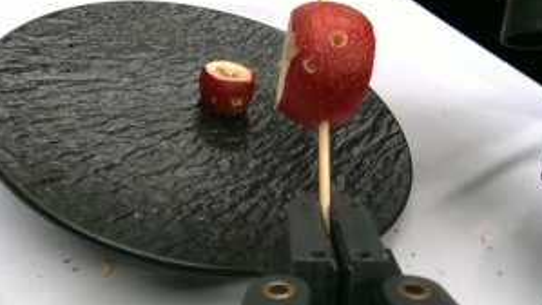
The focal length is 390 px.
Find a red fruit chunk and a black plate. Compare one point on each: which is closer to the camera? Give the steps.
Red fruit chunk: pixel (329, 48), depth ≈ 9.3 cm
Black plate: pixel (169, 180), depth ≈ 16.7 cm
Comparison: 9.3 < 16.7
Answer: red fruit chunk
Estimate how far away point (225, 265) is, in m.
0.133
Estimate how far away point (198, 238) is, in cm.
14.3
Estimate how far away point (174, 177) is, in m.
0.169
